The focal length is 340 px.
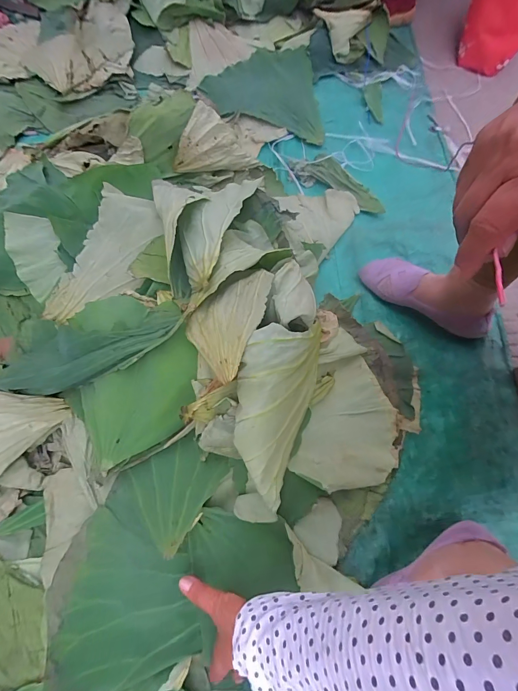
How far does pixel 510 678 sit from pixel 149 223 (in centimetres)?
79.4

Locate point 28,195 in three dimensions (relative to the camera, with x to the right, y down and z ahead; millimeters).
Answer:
(-491, -319, 702)

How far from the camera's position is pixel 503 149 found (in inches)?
8.88

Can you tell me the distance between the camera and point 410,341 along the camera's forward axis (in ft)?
2.24

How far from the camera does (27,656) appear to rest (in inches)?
17.30

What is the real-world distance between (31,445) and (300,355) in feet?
1.54

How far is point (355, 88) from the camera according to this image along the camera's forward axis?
3.128 feet

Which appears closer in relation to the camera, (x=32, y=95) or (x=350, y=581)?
(x=350, y=581)

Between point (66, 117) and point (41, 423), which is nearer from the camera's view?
point (41, 423)

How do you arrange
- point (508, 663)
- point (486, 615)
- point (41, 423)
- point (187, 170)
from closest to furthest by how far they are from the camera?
point (508, 663), point (486, 615), point (41, 423), point (187, 170)

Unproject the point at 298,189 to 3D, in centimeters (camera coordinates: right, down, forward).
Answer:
(9.3, -37.5, 83.0)

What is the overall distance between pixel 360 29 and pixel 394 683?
1.33 m

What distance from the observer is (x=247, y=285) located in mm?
520

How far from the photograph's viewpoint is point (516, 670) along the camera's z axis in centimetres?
17.0

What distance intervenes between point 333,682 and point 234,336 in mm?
350

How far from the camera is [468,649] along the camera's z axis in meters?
0.19

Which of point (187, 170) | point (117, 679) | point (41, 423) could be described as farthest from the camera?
point (187, 170)

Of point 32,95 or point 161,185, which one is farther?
point 32,95

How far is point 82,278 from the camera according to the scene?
0.69 metres

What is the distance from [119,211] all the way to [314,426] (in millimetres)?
599

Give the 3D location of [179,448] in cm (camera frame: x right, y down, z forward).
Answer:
(-12.3, 15.8, 52.0)

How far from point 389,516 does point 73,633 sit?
48.7 cm

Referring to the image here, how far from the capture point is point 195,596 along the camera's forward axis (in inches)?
16.84
